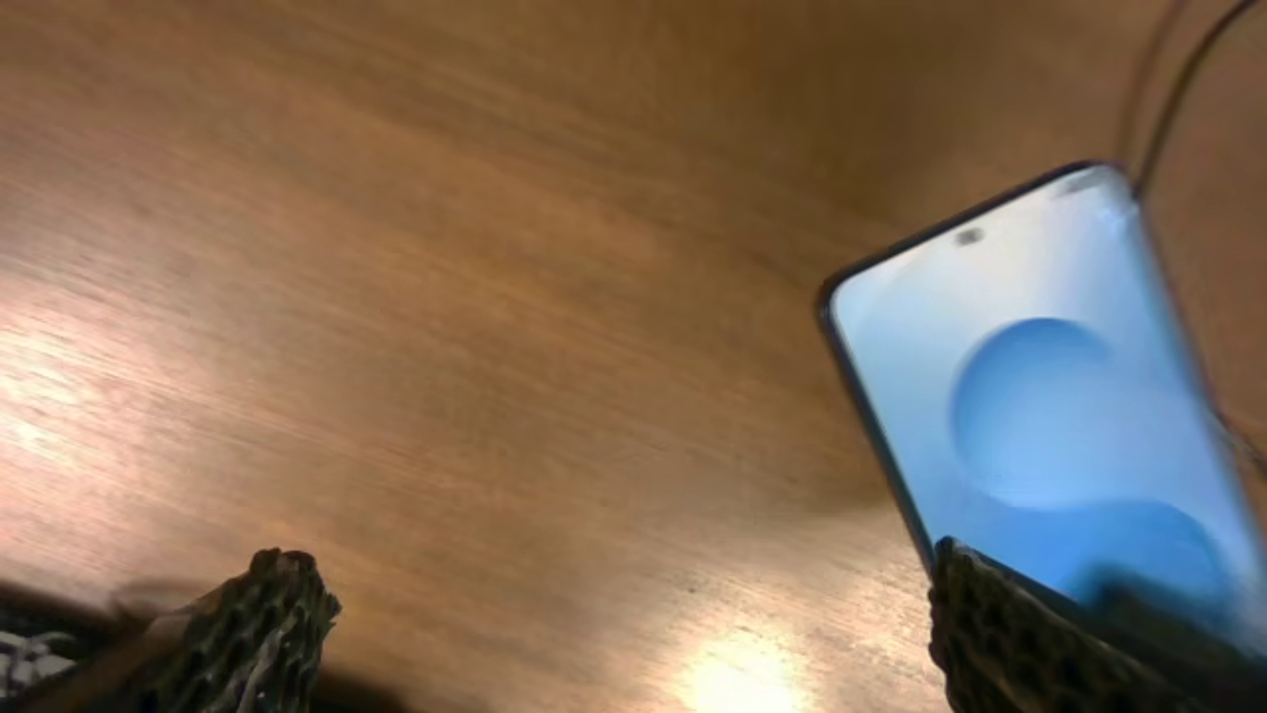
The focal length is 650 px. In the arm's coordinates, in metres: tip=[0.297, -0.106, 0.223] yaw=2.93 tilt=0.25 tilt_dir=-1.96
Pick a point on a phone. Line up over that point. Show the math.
Phone: pixel (1018, 365)
Going straight down, the gripper lands at: (612, 327)
Offset right in the image ≈ 0.091 m
Offset up in the image ≈ 0.022 m (measured in the arm's xy plane; from this camera angle, the point appears below the landing spot)
Image right, in the arm's axes = (cos(yaw), sin(yaw)) = (cos(2.93), sin(2.93)) = (-0.978, 0.210)
Image up, in the arm's axes = (-sin(yaw), cos(yaw)) = (-0.210, -0.978)
Move = offset right · image right + offset up · image up = 0.091 · (-0.978, 0.210) + 0.022 · (-0.210, -0.978) = (-0.094, -0.002) m
New position = tip + move = (0.297, -0.106) + (-0.094, -0.002) = (0.203, -0.108) m
Distance to move = √((-0.094)² + (-0.002)²) = 0.094 m
Lined up to begin with (within 0.02 m)? 0.094 ≥ 0.02, so no
